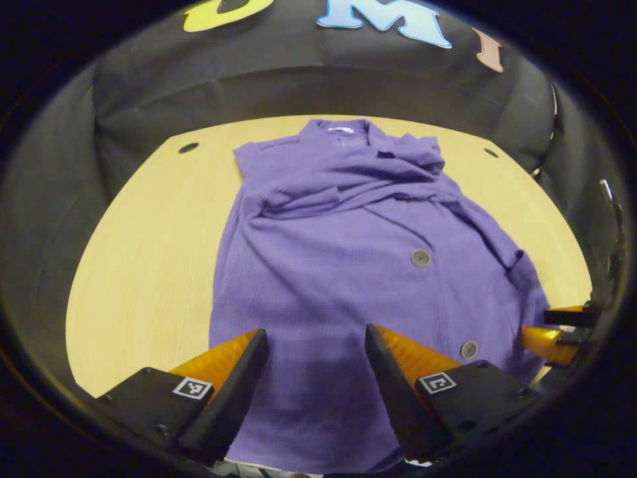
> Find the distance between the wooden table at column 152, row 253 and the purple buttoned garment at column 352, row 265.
25.4 centimetres.
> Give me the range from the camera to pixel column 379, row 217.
24.1 centimetres.
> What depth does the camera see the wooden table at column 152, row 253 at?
22.0 centimetres.
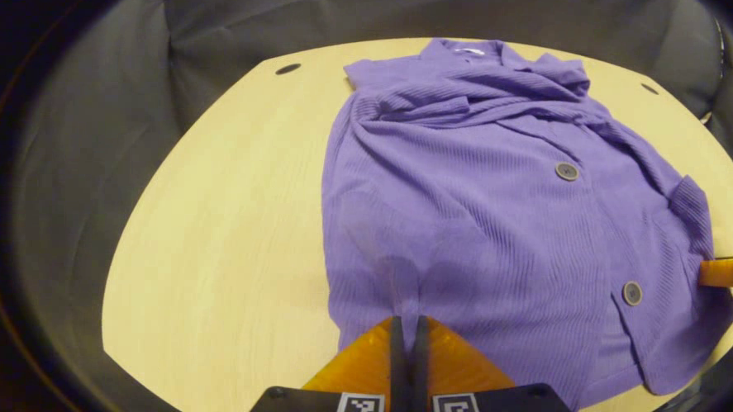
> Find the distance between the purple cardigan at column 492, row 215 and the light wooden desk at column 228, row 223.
23.4 centimetres.
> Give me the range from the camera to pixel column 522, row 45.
45.1 centimetres.
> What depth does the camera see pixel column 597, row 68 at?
35.5 centimetres.
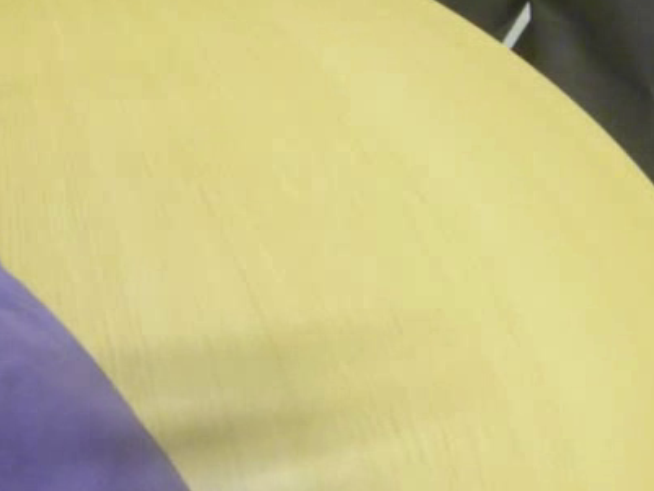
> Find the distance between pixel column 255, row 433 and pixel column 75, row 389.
7.0 centimetres.
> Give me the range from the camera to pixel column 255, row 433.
18.2 centimetres.
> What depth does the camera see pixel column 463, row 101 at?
37.6 centimetres.
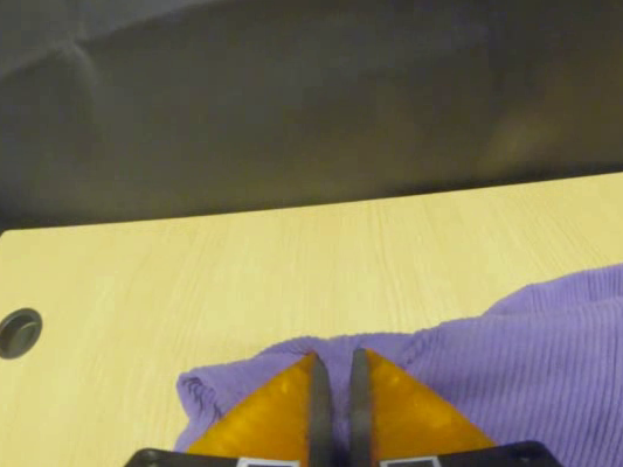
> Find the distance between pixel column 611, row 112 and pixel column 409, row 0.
20.5 centimetres.
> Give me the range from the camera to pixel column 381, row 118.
25.5 centimetres.
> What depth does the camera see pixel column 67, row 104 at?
26.6 centimetres.
